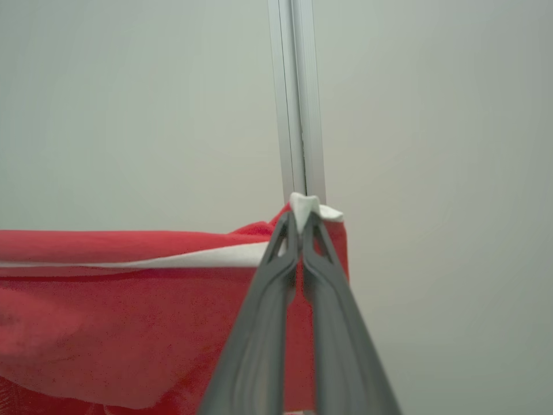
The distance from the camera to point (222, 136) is 494 millimetres.
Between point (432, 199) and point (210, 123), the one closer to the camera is point (432, 199).
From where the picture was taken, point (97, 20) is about 550 millimetres away.
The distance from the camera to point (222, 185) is 503 millimetres.
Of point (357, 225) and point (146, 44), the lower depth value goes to point (357, 225).
